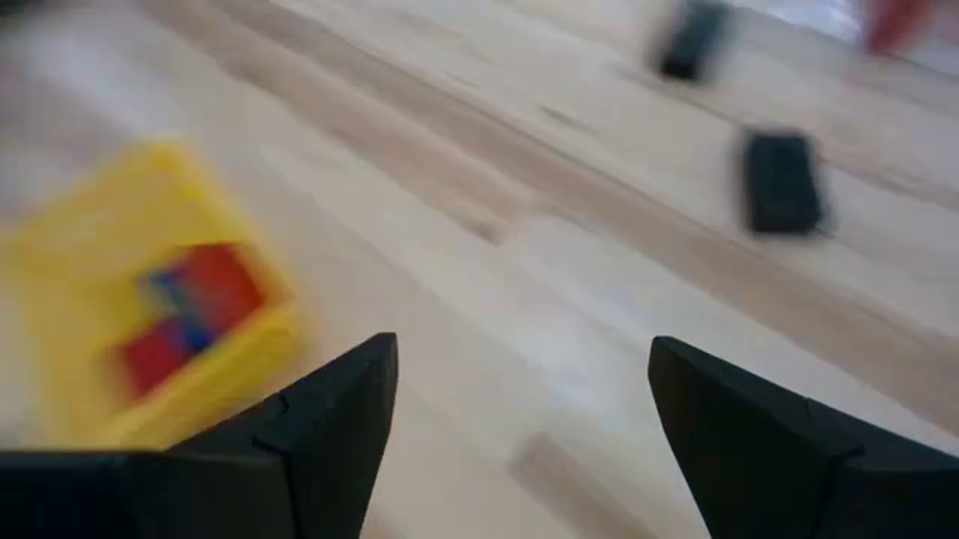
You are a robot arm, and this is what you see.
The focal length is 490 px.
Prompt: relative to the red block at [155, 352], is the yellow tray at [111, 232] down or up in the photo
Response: up

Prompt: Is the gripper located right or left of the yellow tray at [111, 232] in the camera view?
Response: right

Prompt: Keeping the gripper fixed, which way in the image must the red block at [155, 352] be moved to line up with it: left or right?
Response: right

